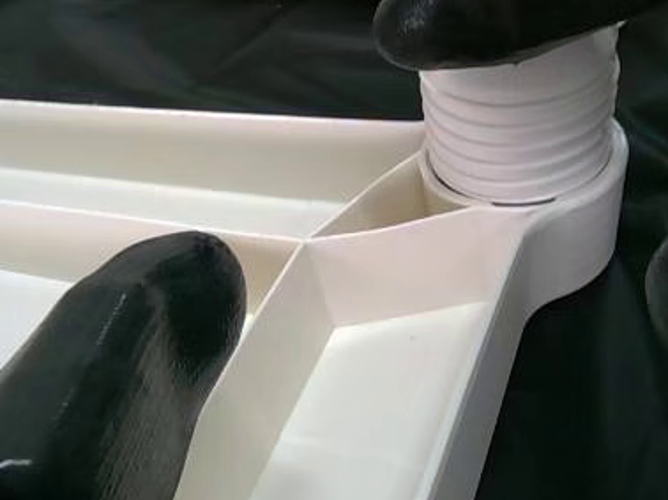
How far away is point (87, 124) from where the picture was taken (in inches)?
9.99

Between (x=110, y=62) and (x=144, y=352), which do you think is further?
(x=110, y=62)

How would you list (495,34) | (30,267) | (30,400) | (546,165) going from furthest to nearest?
(30,267) > (546,165) > (495,34) > (30,400)

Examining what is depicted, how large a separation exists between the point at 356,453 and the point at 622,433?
2.33 inches

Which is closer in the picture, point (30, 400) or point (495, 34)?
point (30, 400)

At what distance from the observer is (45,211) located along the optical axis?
7.85 inches

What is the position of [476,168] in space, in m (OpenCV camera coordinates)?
(0.034, -0.019, 0.169)

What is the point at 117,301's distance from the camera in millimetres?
75

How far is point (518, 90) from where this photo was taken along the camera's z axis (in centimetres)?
14.9

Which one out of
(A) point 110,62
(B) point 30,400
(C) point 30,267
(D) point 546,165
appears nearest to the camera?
(B) point 30,400

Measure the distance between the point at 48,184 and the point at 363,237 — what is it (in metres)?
0.156

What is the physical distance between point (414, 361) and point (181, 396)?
0.098 metres

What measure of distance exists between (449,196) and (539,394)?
0.172 feet

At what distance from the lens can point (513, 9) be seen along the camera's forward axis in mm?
110

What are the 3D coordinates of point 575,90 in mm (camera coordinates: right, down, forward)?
(51, -34, 150)

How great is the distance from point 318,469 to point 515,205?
0.074 metres

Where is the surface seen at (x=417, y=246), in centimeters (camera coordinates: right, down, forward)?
(2.0, -0.1, 17.2)

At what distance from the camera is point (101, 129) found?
0.252 meters

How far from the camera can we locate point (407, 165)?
0.192 m

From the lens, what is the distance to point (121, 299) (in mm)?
75

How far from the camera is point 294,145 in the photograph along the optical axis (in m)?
0.219

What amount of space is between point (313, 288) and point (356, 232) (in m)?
0.018

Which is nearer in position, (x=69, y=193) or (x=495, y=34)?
(x=495, y=34)
